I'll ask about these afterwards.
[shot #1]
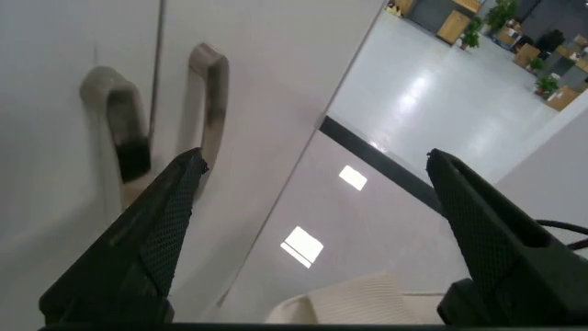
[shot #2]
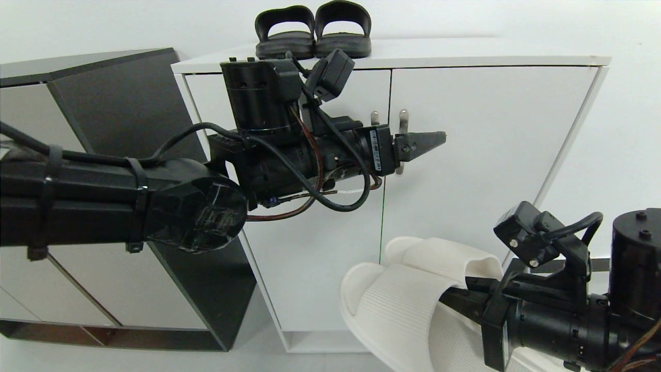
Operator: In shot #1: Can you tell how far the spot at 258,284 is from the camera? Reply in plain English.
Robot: Approximately 83.1 cm.
